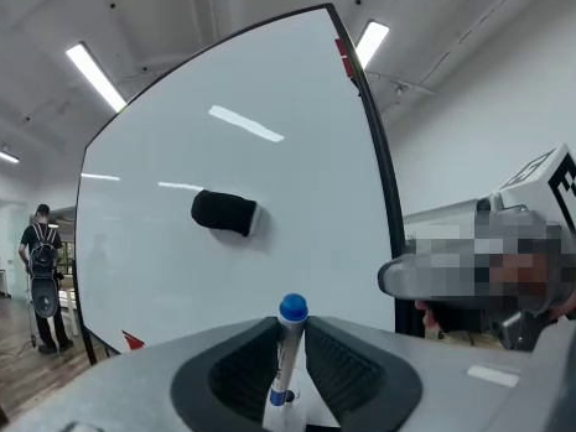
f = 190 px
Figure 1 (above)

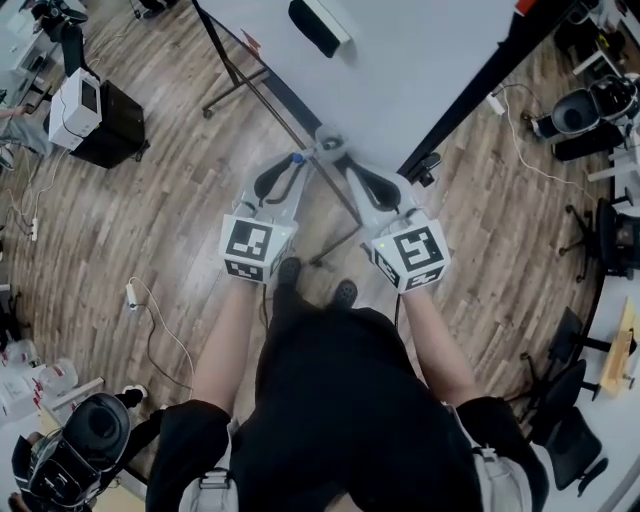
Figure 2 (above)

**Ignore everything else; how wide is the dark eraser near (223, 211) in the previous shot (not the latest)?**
About 0.055 metres.

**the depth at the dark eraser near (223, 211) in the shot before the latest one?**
About 0.273 metres.

